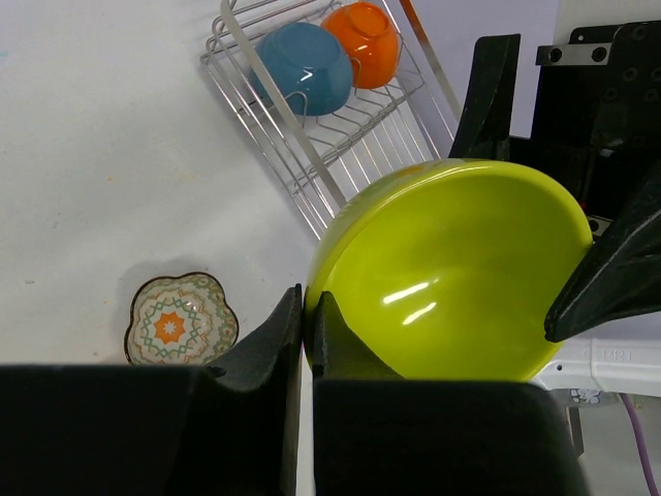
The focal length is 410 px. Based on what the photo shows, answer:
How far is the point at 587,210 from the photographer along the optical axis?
205 millimetres

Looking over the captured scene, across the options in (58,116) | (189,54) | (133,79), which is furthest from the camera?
(189,54)

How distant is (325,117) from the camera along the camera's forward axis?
0.549 m

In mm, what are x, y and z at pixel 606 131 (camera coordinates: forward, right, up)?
(182, 126, 54)

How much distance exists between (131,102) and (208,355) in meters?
0.248

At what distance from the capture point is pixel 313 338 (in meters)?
0.096

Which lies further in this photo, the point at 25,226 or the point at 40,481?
the point at 25,226

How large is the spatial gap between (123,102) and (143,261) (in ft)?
0.493

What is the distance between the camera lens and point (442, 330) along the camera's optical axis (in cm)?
18.3

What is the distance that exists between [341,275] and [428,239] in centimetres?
4.1

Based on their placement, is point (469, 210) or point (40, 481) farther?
point (469, 210)

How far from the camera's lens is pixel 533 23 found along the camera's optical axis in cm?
57.3

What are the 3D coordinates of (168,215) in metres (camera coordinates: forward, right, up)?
(0.388, -0.154, 0.034)

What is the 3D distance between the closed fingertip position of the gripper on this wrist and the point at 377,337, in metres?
0.045

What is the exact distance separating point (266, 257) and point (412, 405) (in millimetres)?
432

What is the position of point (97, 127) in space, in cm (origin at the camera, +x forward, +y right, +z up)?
(35.6, -20.6, 10.9)

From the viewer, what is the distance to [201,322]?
386mm

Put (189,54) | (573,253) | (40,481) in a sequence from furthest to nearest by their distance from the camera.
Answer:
(189,54), (573,253), (40,481)

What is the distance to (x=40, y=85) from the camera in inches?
13.06

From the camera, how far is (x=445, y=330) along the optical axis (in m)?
0.182

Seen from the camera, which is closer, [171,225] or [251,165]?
[171,225]

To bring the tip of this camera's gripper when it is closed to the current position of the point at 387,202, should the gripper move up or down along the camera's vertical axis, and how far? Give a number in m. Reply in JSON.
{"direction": "up", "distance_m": 0.032}

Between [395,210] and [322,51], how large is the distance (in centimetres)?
32.7

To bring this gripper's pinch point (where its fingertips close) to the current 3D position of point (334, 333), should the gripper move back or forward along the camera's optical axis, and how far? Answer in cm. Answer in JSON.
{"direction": "back", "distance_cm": 5.0}

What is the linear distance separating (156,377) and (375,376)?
4.9cm

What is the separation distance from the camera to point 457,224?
0.166m

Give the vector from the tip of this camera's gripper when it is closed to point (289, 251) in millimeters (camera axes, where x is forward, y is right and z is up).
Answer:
(330, -41, 17)
